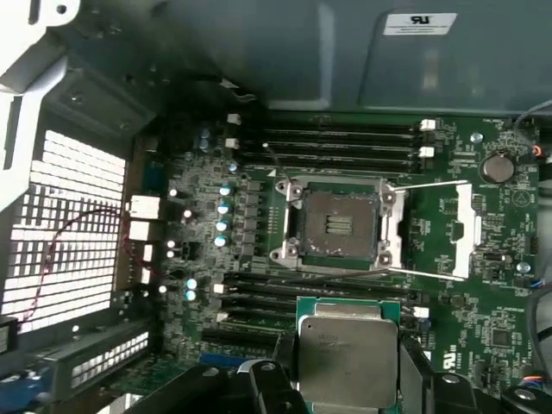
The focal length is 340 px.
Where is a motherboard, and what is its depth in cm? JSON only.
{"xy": [409, 211], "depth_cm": 25.4}
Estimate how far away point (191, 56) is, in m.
0.212
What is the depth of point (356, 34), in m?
0.175
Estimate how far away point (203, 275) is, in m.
0.275
